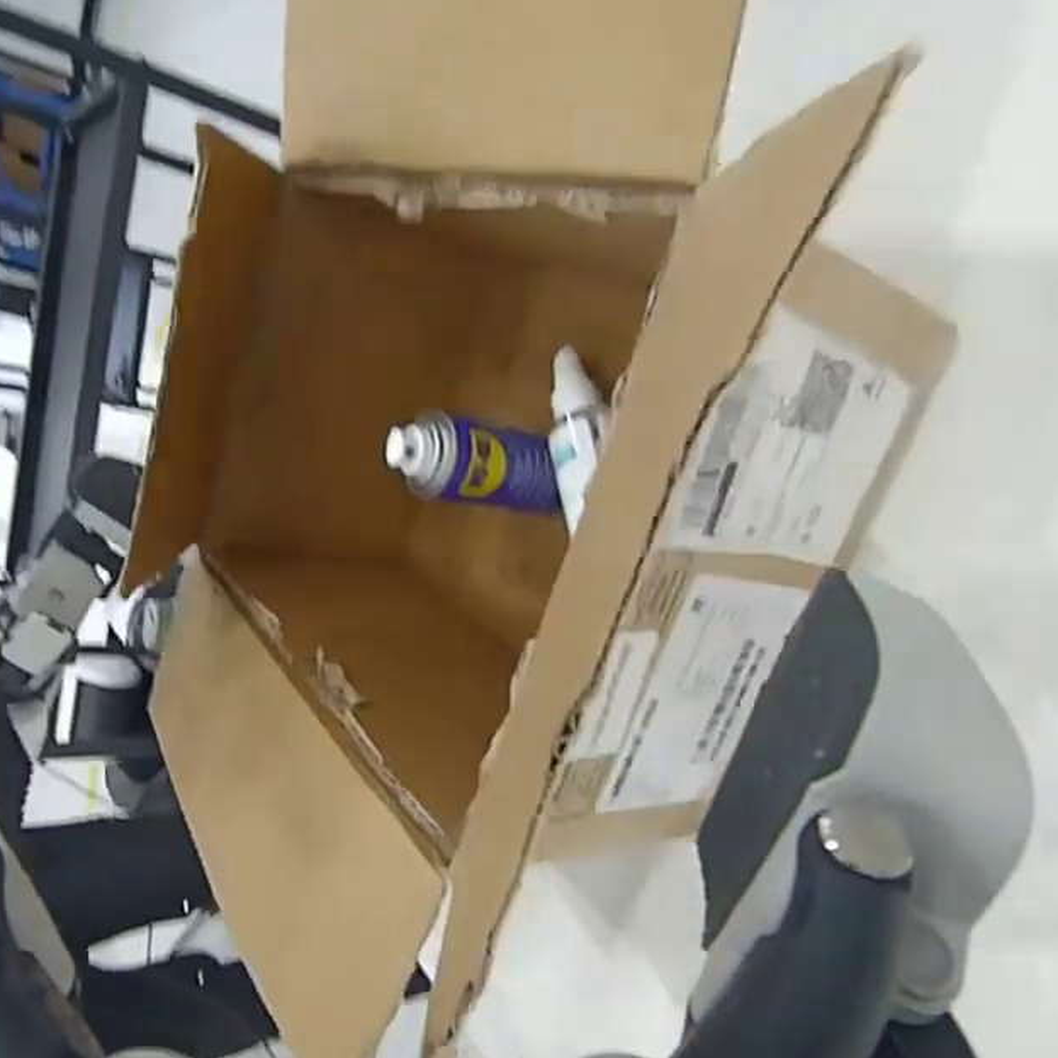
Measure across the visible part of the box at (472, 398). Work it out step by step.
Actual size ≈ 36.6 cm
Edges: (151, 456), (933, 316)
Apparent size = √((933 − 151)² + (456 − 316)²) = 794 px
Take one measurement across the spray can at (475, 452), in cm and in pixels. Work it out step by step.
Actual size ≈ 4.2 cm
Edges: (469, 502), (480, 421)
Apparent size = √((480 − 469)² + (502 − 421)²) = 82 px
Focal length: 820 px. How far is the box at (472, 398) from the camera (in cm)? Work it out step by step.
Distance from the camera = focal length × actual size ÷ apparent size = 820 × 36.6 ÷ 794 = 37.8 cm
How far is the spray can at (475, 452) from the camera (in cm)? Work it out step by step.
Distance from the camera = focal length × actual size ÷ apparent size = 820 × 4.2 ÷ 82 = 42.0 cm
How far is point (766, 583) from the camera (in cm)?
32.0
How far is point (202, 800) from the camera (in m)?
0.451
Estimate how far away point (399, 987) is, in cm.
29.9
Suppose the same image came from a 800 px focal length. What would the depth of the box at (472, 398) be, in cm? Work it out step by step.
Distance from the camera = focal length × actual size ÷ apparent size = 800 × 36.6 ÷ 794 = 36.9 cm
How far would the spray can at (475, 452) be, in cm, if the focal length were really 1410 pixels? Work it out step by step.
Distance from the camera = focal length × actual size ÷ apparent size = 1410 × 4.2 ÷ 82 = 72.2 cm
